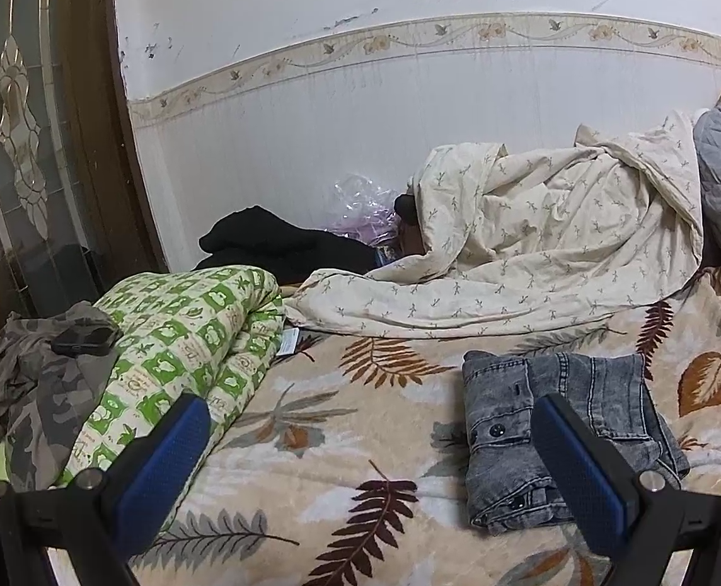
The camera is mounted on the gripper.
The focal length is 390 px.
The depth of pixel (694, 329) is 45.3 cm.
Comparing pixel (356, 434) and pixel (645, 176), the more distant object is pixel (645, 176).
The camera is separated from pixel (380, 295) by 66.1 cm.
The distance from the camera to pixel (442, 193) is 65.3 cm.
